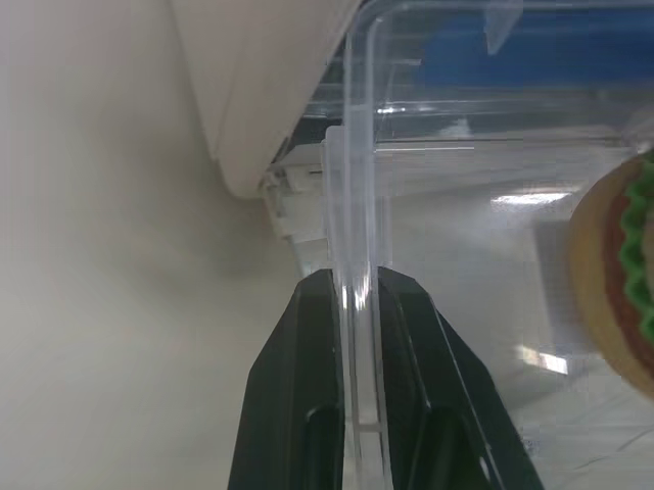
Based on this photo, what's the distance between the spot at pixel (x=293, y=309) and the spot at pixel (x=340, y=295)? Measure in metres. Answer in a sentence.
A straight line from the spot at pixel (x=293, y=309) to the spot at pixel (x=340, y=295) would be 0.010 metres long.
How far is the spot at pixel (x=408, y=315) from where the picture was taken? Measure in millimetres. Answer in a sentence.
The camera sees the spot at pixel (x=408, y=315) at a depth of 73 millimetres.
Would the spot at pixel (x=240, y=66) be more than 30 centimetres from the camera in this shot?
no
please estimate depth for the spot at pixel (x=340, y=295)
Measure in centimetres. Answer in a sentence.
From where the picture was taken, the spot at pixel (x=340, y=295) is about 8.1 centimetres away.
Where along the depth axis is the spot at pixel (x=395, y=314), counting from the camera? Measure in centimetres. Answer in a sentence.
Relative to the camera, the spot at pixel (x=395, y=314) sits at a depth of 7.4 centimetres.
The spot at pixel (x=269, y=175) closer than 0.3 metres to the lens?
yes
